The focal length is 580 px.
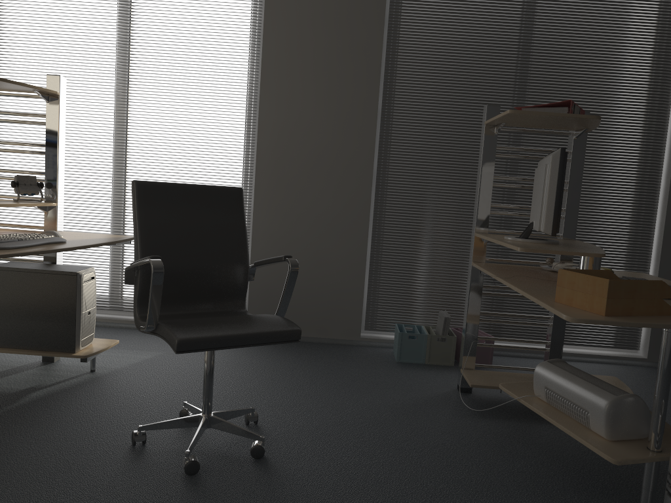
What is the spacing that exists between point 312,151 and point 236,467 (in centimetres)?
231

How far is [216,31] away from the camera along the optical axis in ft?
13.3

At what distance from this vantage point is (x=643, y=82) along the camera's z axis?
3921 millimetres

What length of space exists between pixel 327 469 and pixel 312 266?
1.94 meters

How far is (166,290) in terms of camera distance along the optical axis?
2393 mm

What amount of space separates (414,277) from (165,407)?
1997mm

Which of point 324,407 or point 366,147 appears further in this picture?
point 366,147

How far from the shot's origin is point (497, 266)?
3.00 meters

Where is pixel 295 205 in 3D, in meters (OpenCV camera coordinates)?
(-0.28, -0.31, 3.97)

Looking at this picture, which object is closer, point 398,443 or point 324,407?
point 398,443

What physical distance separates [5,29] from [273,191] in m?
2.13

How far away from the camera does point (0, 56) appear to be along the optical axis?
156 inches

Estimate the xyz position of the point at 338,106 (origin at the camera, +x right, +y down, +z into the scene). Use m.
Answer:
(0.02, -0.97, 3.90)

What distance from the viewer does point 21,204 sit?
9.34ft

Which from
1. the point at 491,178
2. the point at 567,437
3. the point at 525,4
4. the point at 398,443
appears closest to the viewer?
the point at 398,443

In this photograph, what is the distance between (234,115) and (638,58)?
2.75 metres

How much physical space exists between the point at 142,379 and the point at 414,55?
2.67m

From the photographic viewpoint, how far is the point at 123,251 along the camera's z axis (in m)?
4.11

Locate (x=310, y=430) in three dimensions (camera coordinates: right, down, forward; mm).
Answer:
(-109, 792, 2569)

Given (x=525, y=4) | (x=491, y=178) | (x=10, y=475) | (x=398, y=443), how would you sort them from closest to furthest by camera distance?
(x=10, y=475), (x=398, y=443), (x=491, y=178), (x=525, y=4)

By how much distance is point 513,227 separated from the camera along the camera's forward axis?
4031 millimetres

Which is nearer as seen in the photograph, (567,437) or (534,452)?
(534,452)

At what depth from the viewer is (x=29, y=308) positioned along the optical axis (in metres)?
2.96
